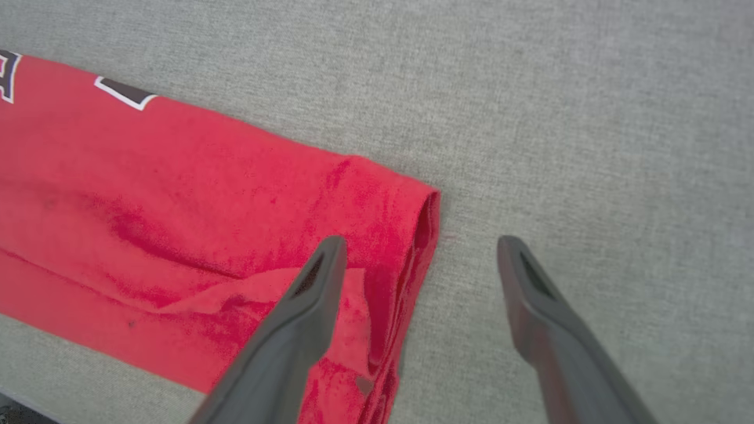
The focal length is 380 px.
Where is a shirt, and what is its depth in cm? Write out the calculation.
Position in the image: (154, 197)
Endpoints: (113, 356), (190, 105)
Span in the image = √((190 − 113)² + (356 − 105)²) = 263 px
Physical span ≈ 12.4 cm
Distance = focal length × physical span / span in the image = 380 × 12.4 / 263 = 17.9 cm
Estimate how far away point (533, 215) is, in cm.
15.9
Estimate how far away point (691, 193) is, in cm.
15.3
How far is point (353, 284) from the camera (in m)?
0.15
